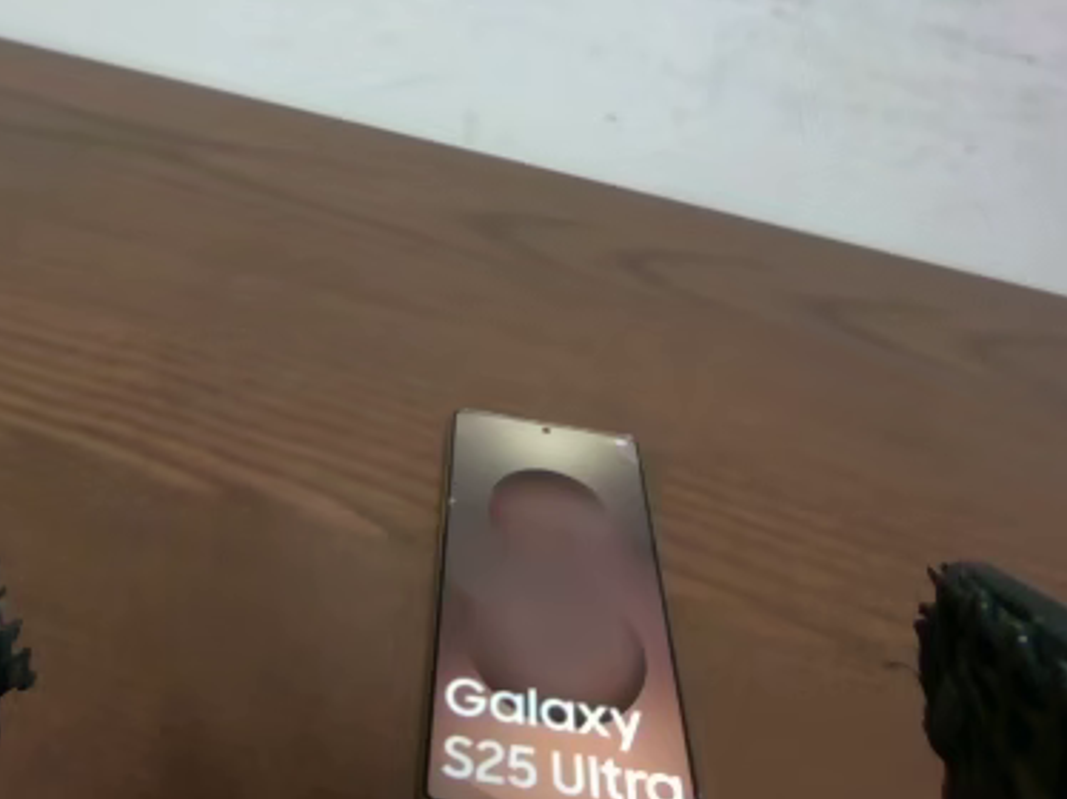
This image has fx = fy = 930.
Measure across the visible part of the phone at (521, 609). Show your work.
True size ≈ 7.5 cm
Opposite edges: (437, 609), (663, 609)
Size in the image = 663 − 437 = 226 px
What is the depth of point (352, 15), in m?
0.586
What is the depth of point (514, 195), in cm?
57.1
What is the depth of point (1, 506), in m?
0.300
